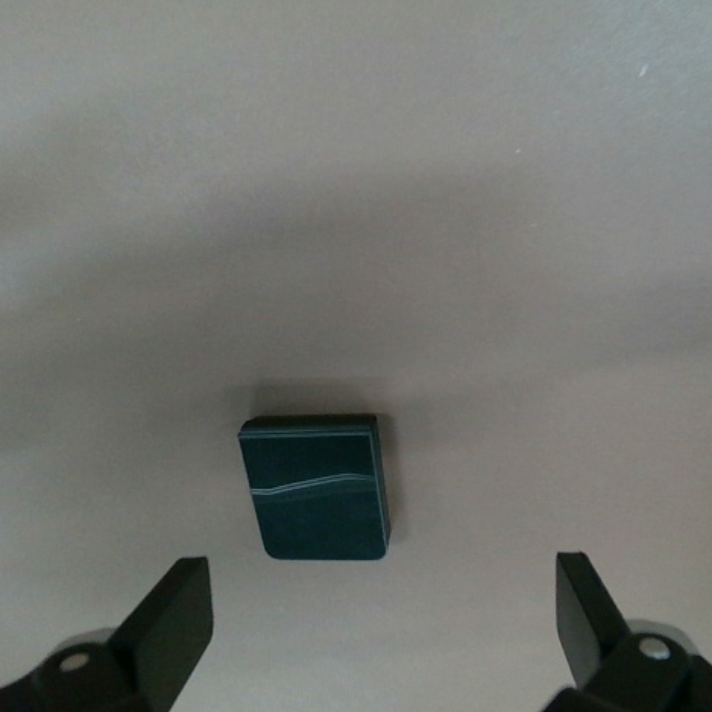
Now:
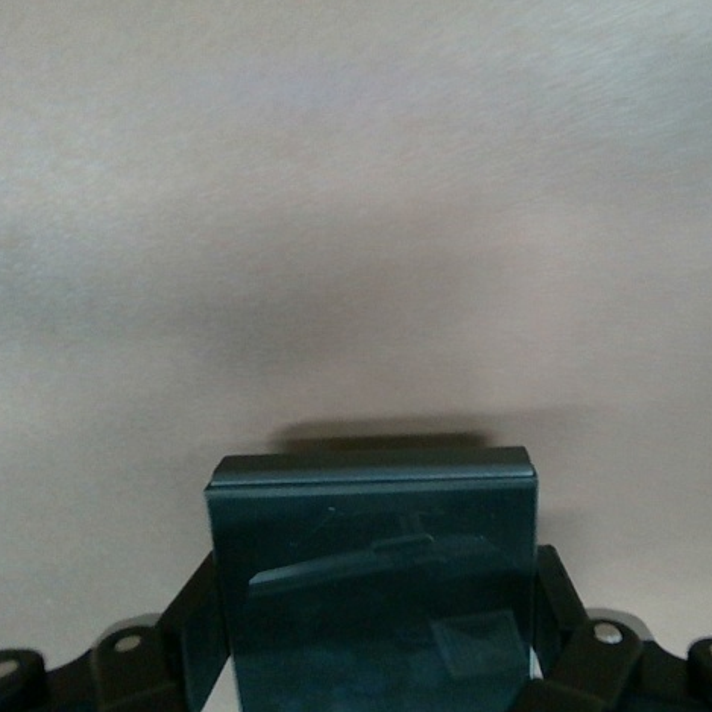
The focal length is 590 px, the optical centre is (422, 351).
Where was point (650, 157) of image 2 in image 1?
[462, 291]
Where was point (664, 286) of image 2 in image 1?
[475, 351]
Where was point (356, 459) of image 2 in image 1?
[318, 427]
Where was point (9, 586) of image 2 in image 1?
[169, 476]
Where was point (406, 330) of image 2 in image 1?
[349, 367]
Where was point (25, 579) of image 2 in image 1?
[176, 473]
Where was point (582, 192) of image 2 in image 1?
[429, 306]
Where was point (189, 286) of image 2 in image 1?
[249, 343]
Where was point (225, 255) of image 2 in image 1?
[265, 330]
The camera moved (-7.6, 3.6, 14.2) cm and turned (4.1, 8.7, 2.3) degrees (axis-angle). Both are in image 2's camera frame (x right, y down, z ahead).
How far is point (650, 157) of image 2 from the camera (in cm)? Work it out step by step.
Same point in image 1: (462, 291)
Lens distortion: small
Without the rotation = (462, 291) rotated by (-4.1, -8.7, -2.3) degrees = (371, 334)
Parallax in x = 371 − 650 = -279 px
Pixels from centre = 371 − 422 = -51 px
Depth = (focal length × move right − pixels from centre × move ahead) ÷ parallax = (590 × (-7.6) − (-51) × 14.2) ÷ (-279) = (-4484 − (-724.2)) ÷ (-279) = -3759.8 ÷ (-279) = 13.5 cm
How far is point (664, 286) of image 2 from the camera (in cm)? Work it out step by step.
Same point in image 1: (475, 351)
Lens distortion: small
Without the rotation = (475, 351) rotated by (-4.1, -8.7, -2.3) degrees = (386, 393)
Parallax in x = 386 − 664 = -278 px
Pixels from centre = 386 − 422 = -36 px
Depth = (focal length × move right − pixels from centre × move ahead) ÷ parallax = (590 × (-7.6) − (-36) × 14.2) ÷ (-278) = (-4484 − (-511.2)) ÷ (-278) = -3972.8 ÷ (-278) = 14.3 cm
